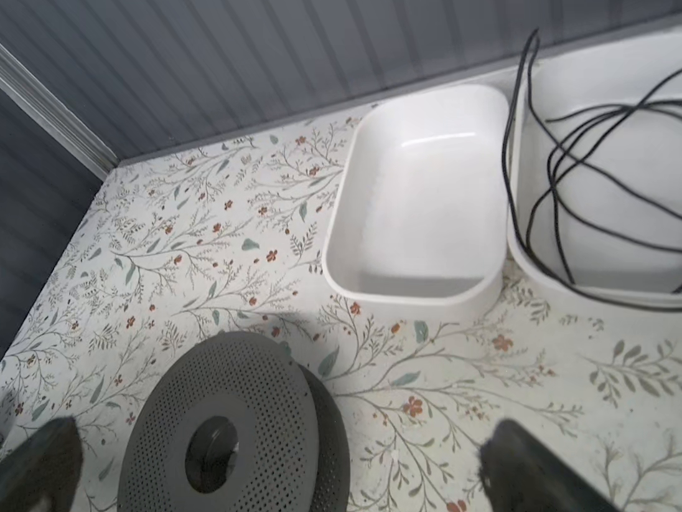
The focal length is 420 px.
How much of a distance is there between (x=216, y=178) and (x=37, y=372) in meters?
0.392

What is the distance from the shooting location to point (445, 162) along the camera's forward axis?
0.497 metres

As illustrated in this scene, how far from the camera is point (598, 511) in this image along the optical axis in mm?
78

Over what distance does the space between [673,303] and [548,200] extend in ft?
0.470

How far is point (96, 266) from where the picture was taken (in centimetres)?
68.8

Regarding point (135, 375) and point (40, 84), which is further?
point (40, 84)

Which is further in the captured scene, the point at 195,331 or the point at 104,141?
the point at 104,141

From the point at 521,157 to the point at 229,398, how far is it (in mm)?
331

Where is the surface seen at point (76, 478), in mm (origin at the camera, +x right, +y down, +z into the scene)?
(-63, 49, 97)

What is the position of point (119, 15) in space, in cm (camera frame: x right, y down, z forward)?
(-35.2, -35.8, 58.7)

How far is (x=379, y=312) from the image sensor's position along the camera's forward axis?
431 mm

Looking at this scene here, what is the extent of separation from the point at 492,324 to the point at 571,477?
1.066 ft

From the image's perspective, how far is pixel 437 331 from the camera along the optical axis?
1.346 ft

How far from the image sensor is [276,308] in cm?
49.3

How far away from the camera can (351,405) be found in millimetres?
408

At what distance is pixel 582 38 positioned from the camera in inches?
21.19

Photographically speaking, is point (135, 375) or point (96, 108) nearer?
point (135, 375)

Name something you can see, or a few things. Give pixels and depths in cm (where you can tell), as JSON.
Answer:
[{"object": "counter", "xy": [548, 389], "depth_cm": 35.8}, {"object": "black cable", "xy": [509, 149]}]
